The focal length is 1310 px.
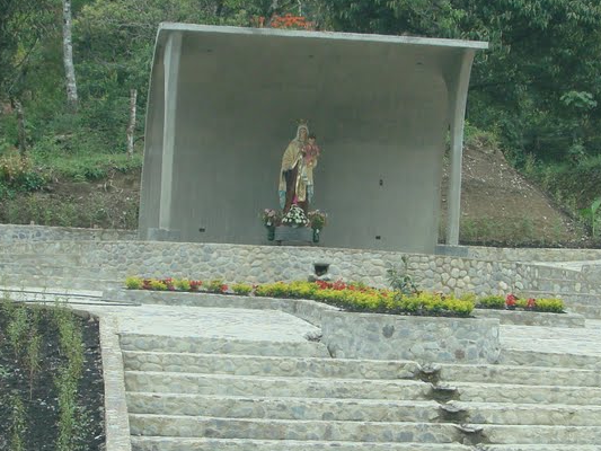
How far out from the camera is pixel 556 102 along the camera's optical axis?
33.9m

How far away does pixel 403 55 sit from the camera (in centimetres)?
2062

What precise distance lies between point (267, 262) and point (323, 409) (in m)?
7.20

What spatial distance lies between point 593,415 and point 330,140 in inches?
454

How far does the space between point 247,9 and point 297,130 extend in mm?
9889

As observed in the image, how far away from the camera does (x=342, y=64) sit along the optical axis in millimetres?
21137

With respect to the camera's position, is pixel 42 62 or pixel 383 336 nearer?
pixel 383 336

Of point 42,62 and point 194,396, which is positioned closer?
point 194,396

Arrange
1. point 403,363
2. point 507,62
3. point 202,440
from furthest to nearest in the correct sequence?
point 507,62 → point 403,363 → point 202,440

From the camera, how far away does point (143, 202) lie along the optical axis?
70.5 ft

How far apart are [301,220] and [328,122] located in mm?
2542

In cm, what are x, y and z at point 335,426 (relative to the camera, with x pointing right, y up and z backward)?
(29, -164, -1072)

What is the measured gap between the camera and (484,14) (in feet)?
106

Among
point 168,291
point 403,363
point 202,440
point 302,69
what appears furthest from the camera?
point 302,69

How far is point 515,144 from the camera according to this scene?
113ft

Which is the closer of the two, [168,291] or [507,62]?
[168,291]

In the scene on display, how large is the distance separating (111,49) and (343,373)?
22.6m

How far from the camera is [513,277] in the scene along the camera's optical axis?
18310 millimetres

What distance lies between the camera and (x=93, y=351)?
12033 mm

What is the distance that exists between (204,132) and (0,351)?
1066 centimetres

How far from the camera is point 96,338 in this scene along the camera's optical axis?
12446mm

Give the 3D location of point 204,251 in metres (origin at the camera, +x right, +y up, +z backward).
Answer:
(-1.32, -0.36, -18.00)

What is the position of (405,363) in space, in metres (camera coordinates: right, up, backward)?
(0.99, -1.30, -12.34)
